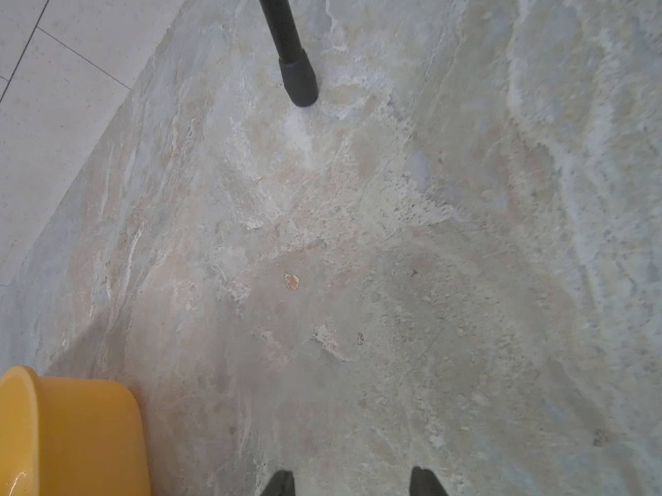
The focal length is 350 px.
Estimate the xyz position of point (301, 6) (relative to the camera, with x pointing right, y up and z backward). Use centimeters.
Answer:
(-1.9, 14.9, -25.2)

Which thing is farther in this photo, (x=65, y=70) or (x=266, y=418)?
(x=65, y=70)

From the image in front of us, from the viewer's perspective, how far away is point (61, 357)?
344 mm

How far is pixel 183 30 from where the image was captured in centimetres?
34.9

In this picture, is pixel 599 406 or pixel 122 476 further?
pixel 122 476

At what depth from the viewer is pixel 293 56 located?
198mm

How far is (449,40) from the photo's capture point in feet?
0.58

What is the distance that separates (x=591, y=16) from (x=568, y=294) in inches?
4.08

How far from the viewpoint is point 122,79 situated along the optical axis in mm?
410

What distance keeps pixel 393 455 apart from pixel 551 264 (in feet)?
0.31

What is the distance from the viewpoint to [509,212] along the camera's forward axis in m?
0.14

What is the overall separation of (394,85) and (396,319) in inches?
4.51

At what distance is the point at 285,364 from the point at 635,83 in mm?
186

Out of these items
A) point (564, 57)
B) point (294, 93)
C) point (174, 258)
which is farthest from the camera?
point (174, 258)

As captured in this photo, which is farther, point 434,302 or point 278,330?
point 278,330

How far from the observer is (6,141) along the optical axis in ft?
1.35

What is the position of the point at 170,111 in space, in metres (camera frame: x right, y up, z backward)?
(-0.140, 0.109, -0.328)

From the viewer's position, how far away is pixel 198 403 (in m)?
0.22

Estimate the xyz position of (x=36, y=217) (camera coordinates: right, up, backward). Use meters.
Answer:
(-0.376, 0.033, -0.475)

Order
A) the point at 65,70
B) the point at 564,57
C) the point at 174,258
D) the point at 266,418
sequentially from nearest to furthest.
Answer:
the point at 564,57
the point at 266,418
the point at 174,258
the point at 65,70

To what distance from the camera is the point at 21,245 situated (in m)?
0.49

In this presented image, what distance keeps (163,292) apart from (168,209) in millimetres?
64

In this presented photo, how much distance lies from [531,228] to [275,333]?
13.6 centimetres
